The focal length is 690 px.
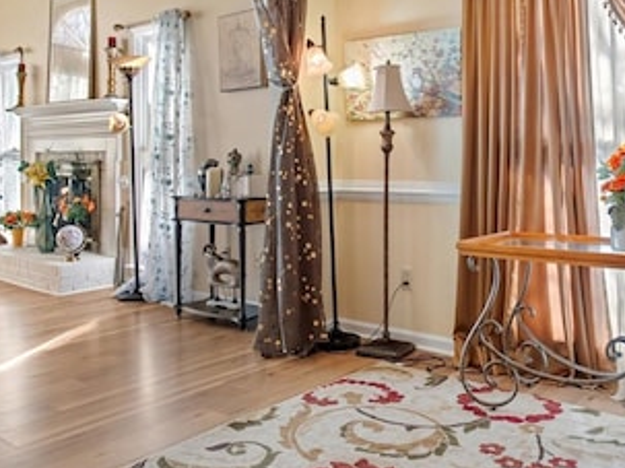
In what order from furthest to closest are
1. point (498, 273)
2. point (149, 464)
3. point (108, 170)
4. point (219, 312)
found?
point (108, 170) > point (219, 312) > point (498, 273) > point (149, 464)

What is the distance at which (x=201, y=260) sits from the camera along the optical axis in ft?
18.0

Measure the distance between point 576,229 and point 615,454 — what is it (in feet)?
3.70

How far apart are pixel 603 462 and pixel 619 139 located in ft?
5.00

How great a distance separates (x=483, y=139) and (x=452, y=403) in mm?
1381

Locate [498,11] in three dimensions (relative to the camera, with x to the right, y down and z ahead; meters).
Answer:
(1.00, -1.20, 3.55)

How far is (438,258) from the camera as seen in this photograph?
4098 mm

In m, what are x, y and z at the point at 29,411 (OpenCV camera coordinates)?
(-1.28, 0.79, 3.32)

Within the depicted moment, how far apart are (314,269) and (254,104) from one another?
56.0 inches

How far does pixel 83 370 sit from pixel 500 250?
92.2 inches

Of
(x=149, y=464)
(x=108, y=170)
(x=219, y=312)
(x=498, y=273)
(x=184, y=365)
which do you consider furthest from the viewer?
(x=108, y=170)

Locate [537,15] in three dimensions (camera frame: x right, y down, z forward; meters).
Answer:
(1.16, -1.13, 3.41)

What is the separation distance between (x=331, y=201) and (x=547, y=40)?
1.65m

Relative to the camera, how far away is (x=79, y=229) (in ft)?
20.6

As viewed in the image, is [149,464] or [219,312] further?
[219,312]

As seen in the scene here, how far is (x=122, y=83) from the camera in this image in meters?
6.02

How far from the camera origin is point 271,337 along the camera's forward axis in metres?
4.12

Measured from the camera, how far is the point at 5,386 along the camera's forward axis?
3.68m

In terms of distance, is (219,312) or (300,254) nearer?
(300,254)

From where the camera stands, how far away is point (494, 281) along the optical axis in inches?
134

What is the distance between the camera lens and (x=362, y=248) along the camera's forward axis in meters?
4.51

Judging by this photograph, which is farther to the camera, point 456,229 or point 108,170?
point 108,170

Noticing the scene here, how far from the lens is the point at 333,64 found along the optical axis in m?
4.46
